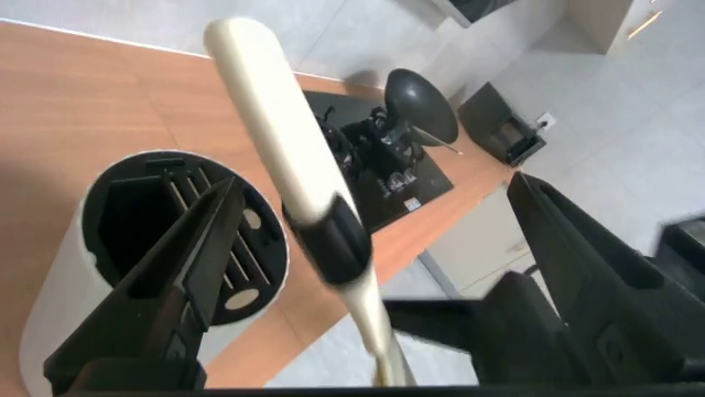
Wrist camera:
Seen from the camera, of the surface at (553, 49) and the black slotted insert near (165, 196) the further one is the surface at (553, 49).
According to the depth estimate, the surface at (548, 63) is 1.61 metres from the camera.
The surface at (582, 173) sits 1.59 metres from the camera.
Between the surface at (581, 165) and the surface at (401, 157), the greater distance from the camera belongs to the surface at (581, 165).
